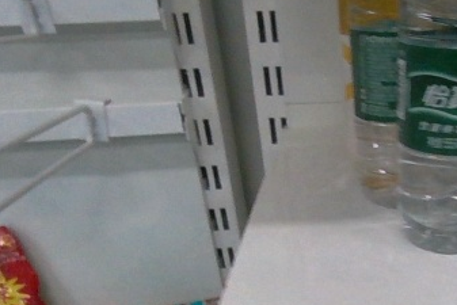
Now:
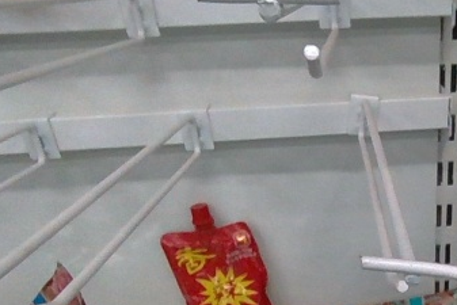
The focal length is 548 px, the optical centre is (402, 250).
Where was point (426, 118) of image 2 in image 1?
[159, 123]
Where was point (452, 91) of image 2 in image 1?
[199, 96]
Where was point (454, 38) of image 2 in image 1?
[190, 43]
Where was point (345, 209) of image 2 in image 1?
[110, 213]
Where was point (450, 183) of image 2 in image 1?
[219, 187]
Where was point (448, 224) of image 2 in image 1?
[225, 228]
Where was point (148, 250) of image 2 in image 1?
out of view
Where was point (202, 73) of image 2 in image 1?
out of view
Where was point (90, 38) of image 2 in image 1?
out of view
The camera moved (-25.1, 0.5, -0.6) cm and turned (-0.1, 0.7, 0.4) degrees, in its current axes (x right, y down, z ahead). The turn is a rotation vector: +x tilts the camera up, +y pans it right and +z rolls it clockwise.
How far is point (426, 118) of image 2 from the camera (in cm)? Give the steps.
Same point in image 1: (159, 123)
Lens distortion: small
With the camera's turn undone = (159, 123) rotated by (0.1, -0.7, -0.4) degrees = (150, 123)
Shift in x = 150 - 426 = -276 px
Pixels from centre = 150 - 402 = -252 px
Depth = (focal length · move right - pixels from centre · move ahead) / shift = (548 · (-25.1) - (-252) · (-0.6)) / (-276) = (-13754.8 - 151.2) / (-276) = -13906 / (-276) = 50.4 cm
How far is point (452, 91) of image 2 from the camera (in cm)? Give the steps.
Same point in image 1: (199, 96)
Lens distortion: small
With the camera's turn undone = (199, 96) rotated by (0.1, -0.7, -0.4) degrees = (190, 96)
Shift in x = 190 - 452 = -262 px
Pixels from centre = 190 - 402 = -212 px
Depth = (focal length · move right - pixels from centre · move ahead) / shift = (548 · (-25.1) - (-212) · (-0.6)) / (-262) = (-13754.8 - 127.2) / (-262) = -13882 / (-262) = 53.0 cm
